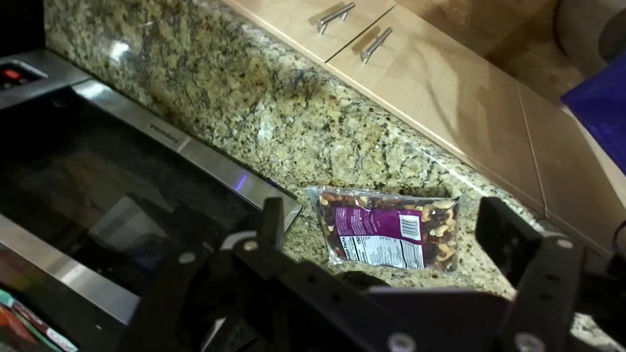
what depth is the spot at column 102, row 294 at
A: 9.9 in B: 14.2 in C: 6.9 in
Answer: B: 14.2 in
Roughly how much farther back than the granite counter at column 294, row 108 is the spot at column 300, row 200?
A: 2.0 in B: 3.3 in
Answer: B: 3.3 in
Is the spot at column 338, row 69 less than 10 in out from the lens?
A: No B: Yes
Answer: A: No
